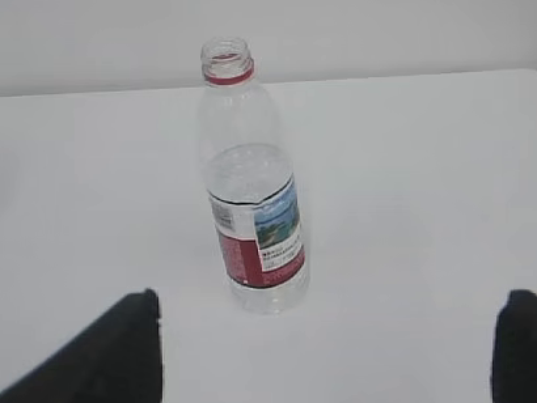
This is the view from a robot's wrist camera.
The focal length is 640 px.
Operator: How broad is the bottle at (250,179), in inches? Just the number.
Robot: 2.3
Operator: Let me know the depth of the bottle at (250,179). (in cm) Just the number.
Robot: 40.9
